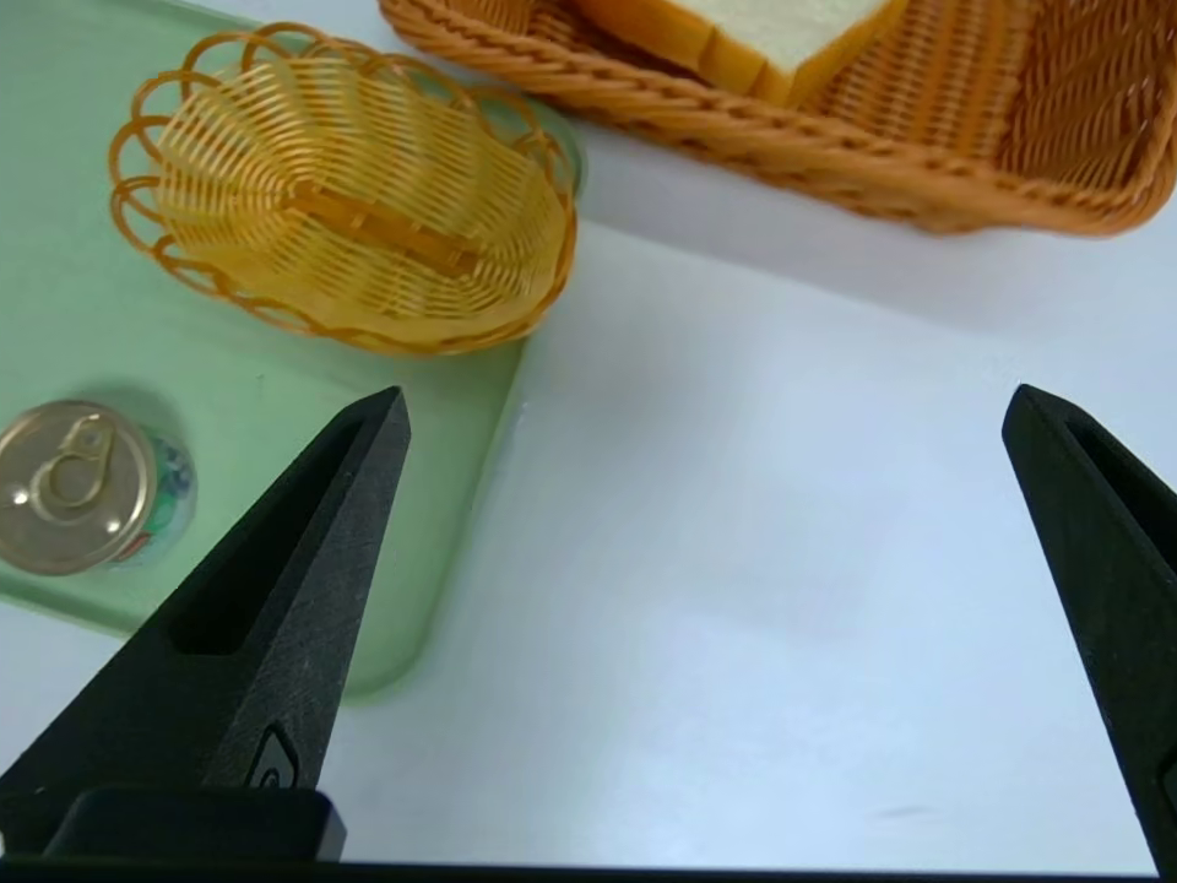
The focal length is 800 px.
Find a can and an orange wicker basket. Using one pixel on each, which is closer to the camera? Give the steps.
Can: pixel (86, 488), depth ≈ 29.5 cm
Orange wicker basket: pixel (1002, 120), depth ≈ 36.1 cm
Comparison: 29.5 < 36.1
Answer: can
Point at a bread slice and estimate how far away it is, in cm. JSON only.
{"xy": [768, 47], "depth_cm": 29.3}
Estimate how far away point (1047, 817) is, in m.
0.315
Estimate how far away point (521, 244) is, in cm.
31.9
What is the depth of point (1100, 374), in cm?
35.1
